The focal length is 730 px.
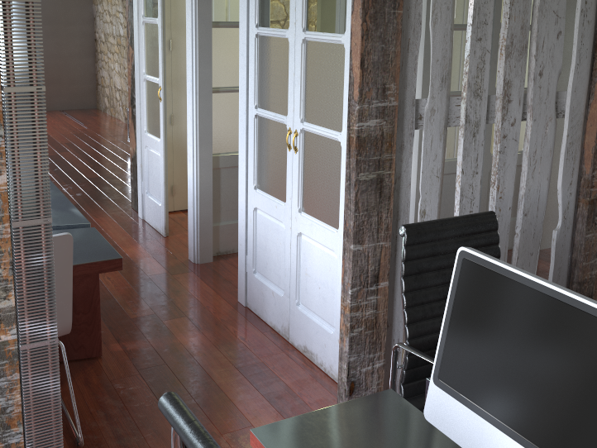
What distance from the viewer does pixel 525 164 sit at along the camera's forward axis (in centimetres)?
314

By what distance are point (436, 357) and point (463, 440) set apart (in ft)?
0.61

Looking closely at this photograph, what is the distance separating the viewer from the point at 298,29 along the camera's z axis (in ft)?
11.2

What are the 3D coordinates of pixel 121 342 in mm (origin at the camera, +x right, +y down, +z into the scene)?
(-921, 612, 3872)

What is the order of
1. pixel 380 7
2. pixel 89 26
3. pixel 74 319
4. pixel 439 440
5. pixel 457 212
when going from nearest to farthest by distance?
pixel 439 440
pixel 380 7
pixel 457 212
pixel 74 319
pixel 89 26

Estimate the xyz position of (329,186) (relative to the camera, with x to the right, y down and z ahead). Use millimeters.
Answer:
(143, -175, 3379)

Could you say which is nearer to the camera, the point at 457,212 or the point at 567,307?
the point at 567,307

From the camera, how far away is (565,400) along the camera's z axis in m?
1.41

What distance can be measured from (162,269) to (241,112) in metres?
1.38

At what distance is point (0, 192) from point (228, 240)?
121 inches

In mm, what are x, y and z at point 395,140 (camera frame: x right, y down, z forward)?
(360, -311, 2696)

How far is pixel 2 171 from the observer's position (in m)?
2.14

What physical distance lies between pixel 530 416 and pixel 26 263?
4.91ft

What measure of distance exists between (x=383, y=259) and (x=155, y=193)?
10.4 ft

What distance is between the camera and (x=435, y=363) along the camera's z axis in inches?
67.7

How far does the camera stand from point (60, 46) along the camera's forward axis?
11284 millimetres

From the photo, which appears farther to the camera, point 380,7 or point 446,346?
point 380,7

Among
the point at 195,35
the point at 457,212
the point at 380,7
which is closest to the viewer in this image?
the point at 380,7

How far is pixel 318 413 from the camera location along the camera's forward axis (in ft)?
6.21

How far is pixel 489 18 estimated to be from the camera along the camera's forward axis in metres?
2.82

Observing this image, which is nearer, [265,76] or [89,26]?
[265,76]

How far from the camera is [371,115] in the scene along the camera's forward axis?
2.61m

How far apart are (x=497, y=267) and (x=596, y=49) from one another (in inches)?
79.6
